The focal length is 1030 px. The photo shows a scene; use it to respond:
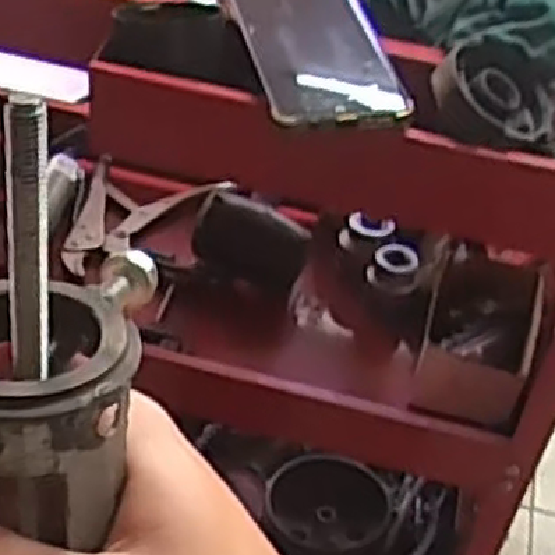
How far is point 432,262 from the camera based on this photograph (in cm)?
93.6

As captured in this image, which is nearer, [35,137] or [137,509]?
[35,137]

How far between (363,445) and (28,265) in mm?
683

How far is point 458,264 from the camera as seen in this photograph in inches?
36.28

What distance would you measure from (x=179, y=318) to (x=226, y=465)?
0.223 metres

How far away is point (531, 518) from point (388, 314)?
419 millimetres

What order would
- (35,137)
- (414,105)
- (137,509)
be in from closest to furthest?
(35,137), (137,509), (414,105)

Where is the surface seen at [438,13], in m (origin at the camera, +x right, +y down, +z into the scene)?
(0.092, -0.150, 0.631)

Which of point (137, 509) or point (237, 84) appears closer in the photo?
point (137, 509)

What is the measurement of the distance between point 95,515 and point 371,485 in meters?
0.863

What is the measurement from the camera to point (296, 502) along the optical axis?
3.466 feet

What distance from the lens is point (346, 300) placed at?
982 millimetres

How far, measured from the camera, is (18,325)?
0.701 ft

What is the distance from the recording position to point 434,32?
634mm

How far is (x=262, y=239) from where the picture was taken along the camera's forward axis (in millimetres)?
927

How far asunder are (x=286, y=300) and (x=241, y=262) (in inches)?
2.08

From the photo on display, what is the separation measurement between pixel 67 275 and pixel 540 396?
1.461 feet

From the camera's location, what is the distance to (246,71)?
577 millimetres

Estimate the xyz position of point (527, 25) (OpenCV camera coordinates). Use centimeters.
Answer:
(13.4, -13.3, 59.1)

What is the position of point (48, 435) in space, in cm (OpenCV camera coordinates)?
(-4.6, 3.2, 20.2)

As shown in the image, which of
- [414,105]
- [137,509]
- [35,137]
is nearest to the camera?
[35,137]

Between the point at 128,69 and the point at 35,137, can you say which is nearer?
the point at 35,137

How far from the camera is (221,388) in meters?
0.898
